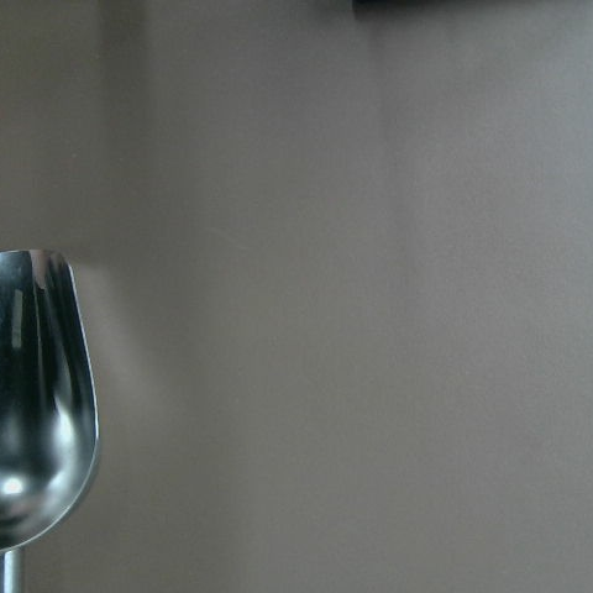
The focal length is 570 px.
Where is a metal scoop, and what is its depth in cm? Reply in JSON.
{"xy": [24, 408], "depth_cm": 29.0}
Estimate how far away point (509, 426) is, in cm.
31.9
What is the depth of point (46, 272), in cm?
30.4
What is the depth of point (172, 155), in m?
0.32
